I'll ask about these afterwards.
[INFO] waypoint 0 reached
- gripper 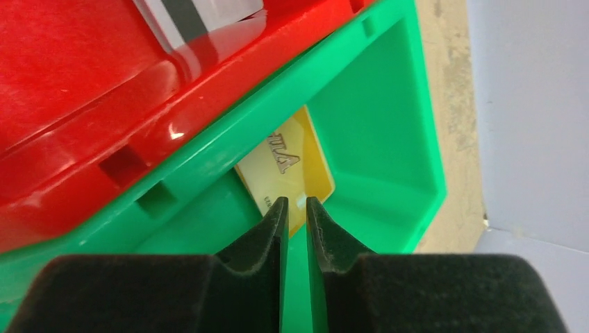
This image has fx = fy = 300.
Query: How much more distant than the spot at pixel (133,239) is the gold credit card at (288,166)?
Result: 11 cm
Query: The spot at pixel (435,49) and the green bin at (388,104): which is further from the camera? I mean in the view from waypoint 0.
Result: the spot at pixel (435,49)
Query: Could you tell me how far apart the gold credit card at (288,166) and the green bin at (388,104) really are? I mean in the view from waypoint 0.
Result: 7 cm
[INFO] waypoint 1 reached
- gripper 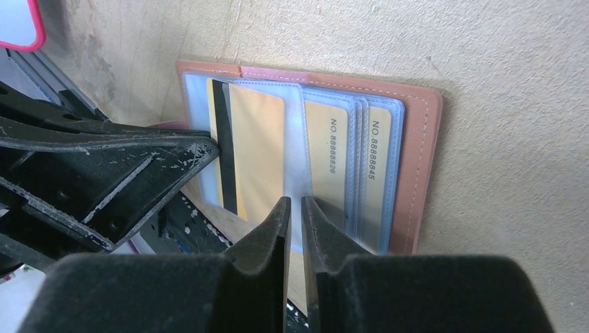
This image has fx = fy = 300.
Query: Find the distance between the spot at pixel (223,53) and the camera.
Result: 16 cm
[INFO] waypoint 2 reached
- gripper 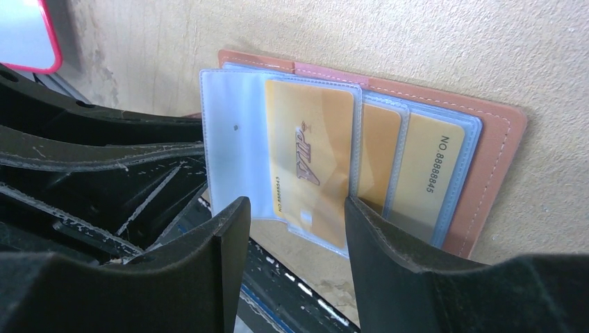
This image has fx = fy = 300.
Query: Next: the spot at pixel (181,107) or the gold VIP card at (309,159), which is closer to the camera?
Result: the gold VIP card at (309,159)
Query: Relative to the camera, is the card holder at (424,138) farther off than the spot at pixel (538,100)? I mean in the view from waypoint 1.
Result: yep
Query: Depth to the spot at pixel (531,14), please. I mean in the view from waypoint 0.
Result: 34 cm
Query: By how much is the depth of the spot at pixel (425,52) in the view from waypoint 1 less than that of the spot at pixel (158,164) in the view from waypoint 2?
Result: 6 cm
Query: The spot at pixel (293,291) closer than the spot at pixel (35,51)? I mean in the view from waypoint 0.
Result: nope
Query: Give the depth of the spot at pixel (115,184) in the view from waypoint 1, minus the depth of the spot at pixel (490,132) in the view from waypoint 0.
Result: -29 cm
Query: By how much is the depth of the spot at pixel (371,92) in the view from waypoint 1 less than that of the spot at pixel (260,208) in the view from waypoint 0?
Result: 5 cm
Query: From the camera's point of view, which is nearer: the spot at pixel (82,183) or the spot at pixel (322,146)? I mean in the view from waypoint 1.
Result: the spot at pixel (322,146)
